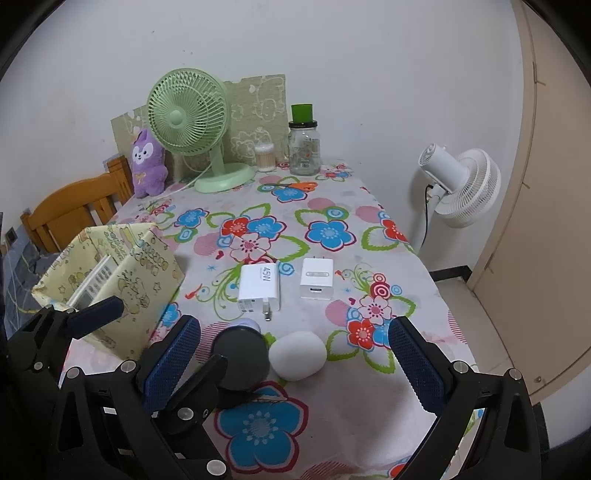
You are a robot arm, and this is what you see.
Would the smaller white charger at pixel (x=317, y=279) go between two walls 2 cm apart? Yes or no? No
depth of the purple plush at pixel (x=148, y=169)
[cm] 53.2 cm
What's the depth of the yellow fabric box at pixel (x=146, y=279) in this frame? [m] 0.222 m
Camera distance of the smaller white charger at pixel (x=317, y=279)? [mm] 258 mm
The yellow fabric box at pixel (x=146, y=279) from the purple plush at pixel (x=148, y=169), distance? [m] 0.484 m
